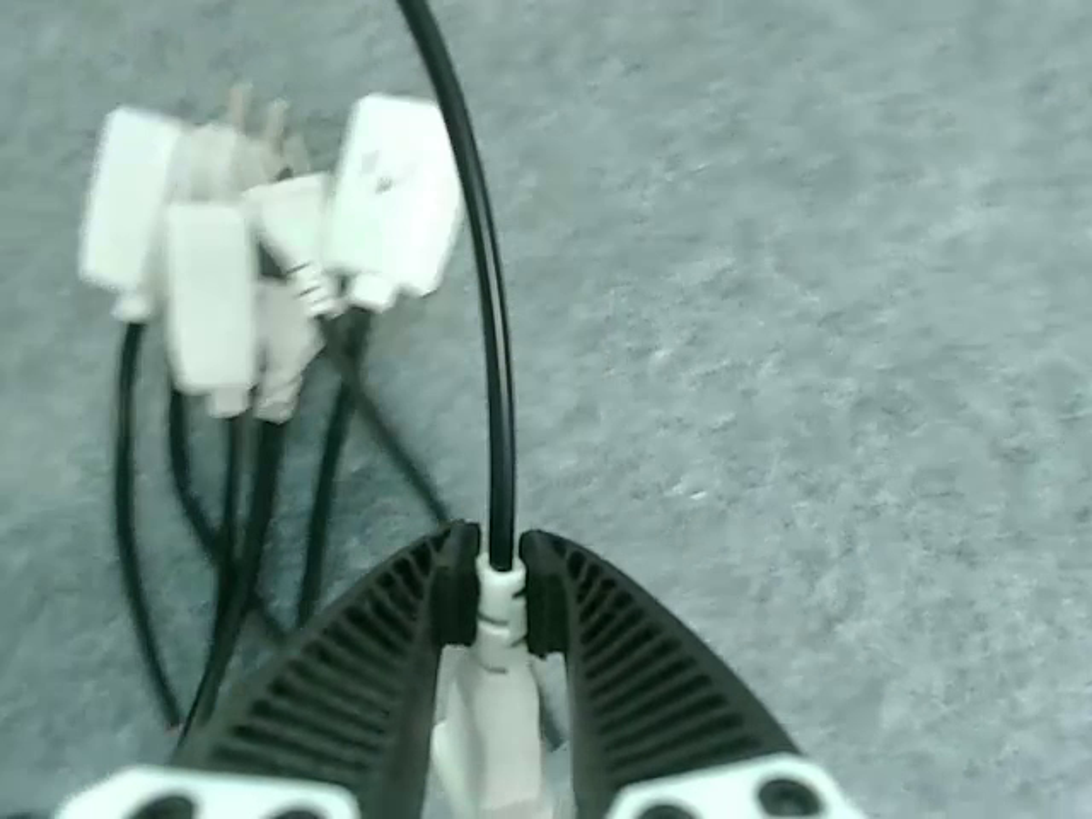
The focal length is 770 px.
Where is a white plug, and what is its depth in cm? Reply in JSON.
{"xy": [133, 178], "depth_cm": 20.5}
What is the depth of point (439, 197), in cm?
20.2
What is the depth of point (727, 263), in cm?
20.1
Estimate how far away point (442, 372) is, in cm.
21.4
